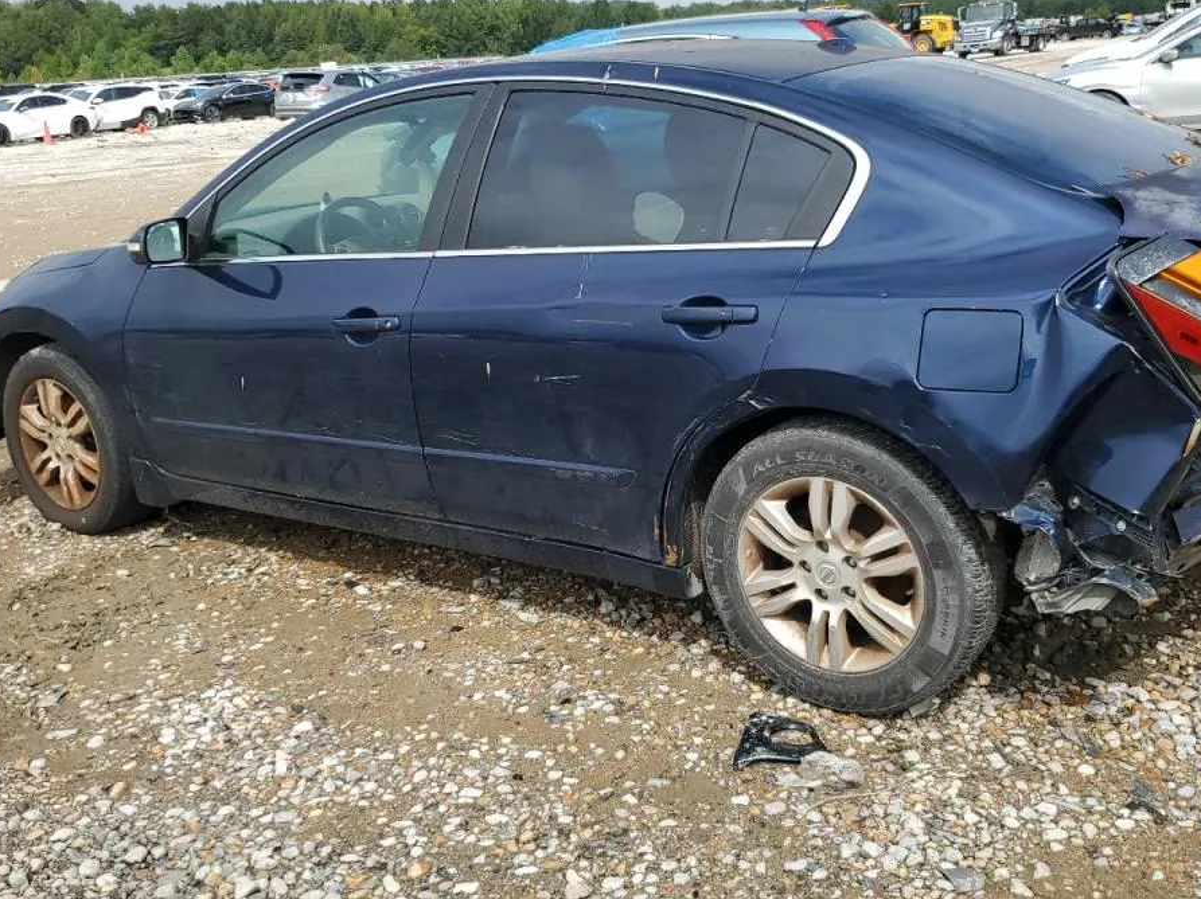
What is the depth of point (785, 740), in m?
3.604
